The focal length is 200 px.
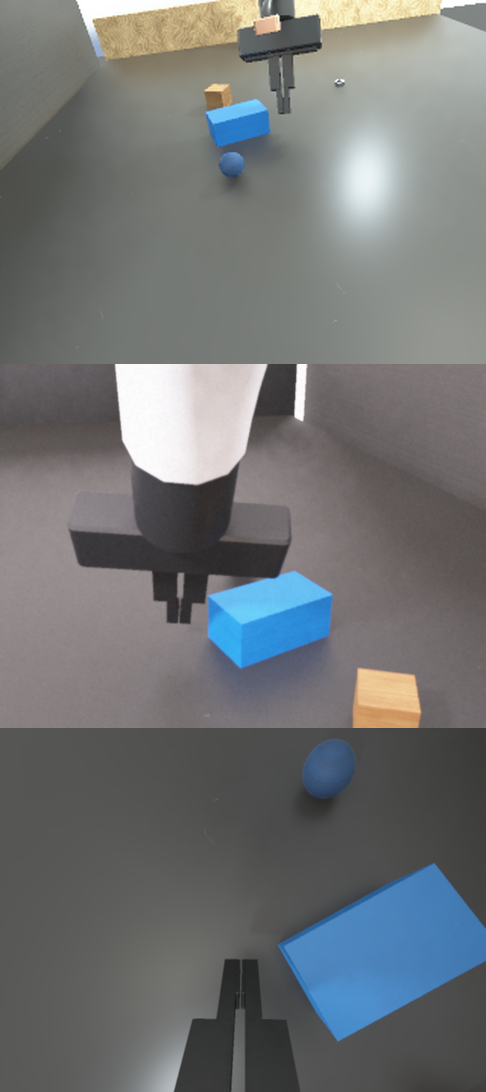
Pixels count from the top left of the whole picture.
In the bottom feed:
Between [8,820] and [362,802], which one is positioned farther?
[8,820]

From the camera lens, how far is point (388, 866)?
0.170m

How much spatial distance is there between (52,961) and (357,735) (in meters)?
0.350

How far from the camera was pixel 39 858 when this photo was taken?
204 millimetres

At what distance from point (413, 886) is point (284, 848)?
9.7 centimetres

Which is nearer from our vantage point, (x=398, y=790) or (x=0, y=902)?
(x=398, y=790)

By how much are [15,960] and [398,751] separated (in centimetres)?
39.9

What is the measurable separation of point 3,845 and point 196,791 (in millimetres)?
209

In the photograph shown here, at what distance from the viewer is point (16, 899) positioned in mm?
199

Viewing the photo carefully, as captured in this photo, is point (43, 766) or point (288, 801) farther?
point (43, 766)

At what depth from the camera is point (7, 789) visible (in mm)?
220

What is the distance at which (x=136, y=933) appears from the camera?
18.3 cm

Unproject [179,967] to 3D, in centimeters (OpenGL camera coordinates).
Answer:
(-5.4, -4.9, -17.5)

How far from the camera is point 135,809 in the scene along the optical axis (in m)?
0.202

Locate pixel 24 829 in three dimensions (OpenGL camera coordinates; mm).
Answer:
(-225, 83, -211)

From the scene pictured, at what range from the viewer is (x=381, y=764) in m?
0.184

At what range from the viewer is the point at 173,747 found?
0.682 feet
